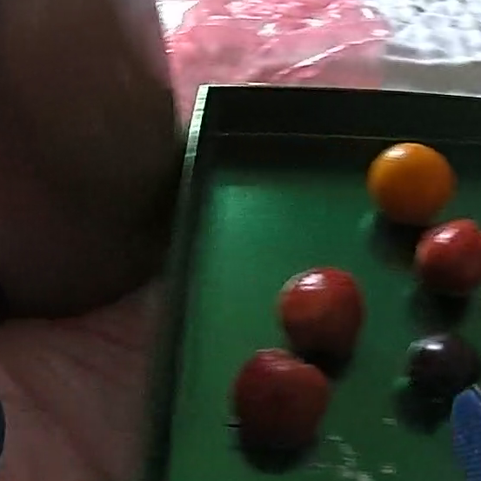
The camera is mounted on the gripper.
Which one's further back, the apple near <278, 393> or the green tray?
1: the apple
2: the green tray
-> 2
Would the apple near <278, 393> go between two walls 2 in apart?
1: Yes
2: No
-> 1
